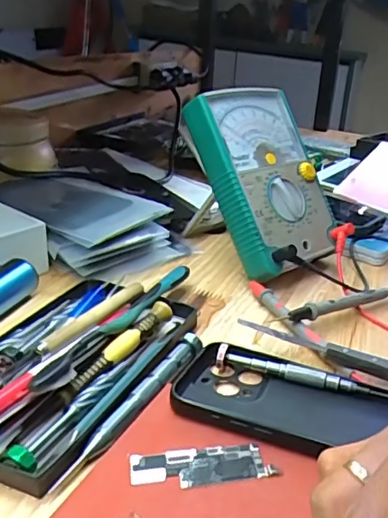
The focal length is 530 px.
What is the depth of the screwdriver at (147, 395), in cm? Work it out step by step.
Edges: (198, 337), (82, 459)
Actual span parallel to the image plane: about 9.9 cm
Span in the image = sqrt((198 - 82)^2 + (459 - 337)^2) = 168 px
Depth = focal length * actual span / span in the image = 530 * 9.9 / 168 = 31.2 cm
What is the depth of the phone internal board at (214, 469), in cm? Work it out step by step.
Edges: (130, 484), (277, 468)
Actual span parallel to the image plane: about 7.6 cm
Span in the image = sqrt((277 - 130)^2 + (484 - 468)^2) = 148 px
Depth = focal length * actual span / span in the image = 530 * 7.6 / 148 = 27.2 cm
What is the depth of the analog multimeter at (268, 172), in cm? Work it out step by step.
Edges: (215, 91), (292, 268)
Actual span parallel to the image plane: about 17.3 cm
Span in the image = sqrt((292 - 215)^2 + (268 - 91)^2) = 193 px
Depth = focal length * actual span / span in the image = 530 * 17.3 / 193 = 47.5 cm
